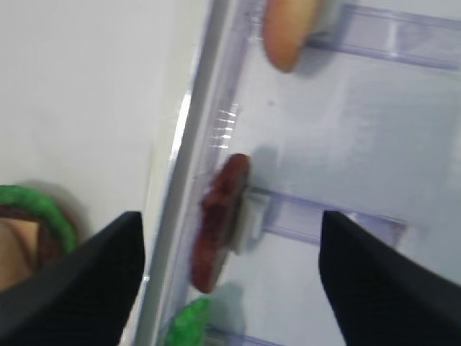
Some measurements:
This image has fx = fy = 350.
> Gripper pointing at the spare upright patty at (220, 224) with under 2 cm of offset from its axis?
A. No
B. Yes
A
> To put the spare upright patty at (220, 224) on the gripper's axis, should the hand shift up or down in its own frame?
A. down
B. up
A
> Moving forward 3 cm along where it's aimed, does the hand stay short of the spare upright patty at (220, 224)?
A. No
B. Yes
B
